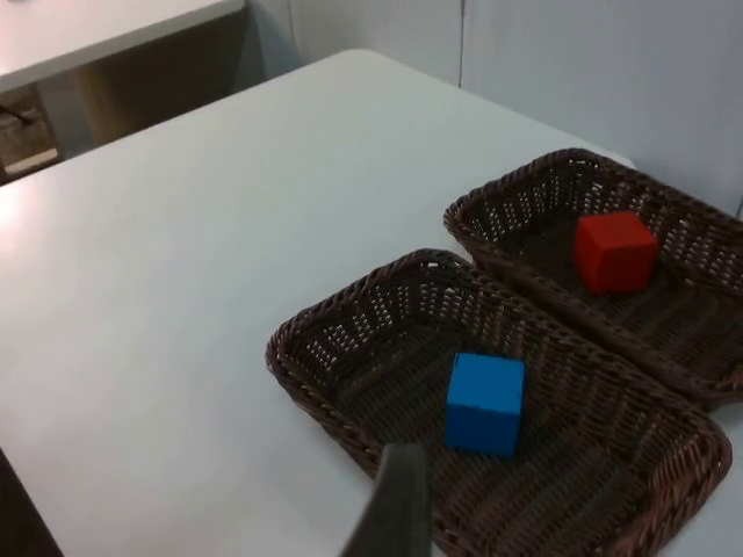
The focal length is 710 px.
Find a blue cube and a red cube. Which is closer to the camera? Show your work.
Blue cube: at (483, 403), depth ≈ 48.3 cm
Red cube: at (614, 250), depth ≈ 58.8 cm
Compare the depths: 48.3 < 58.8
Answer: blue cube
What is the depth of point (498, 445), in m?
0.502
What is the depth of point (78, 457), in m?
0.542
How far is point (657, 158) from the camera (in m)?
0.791
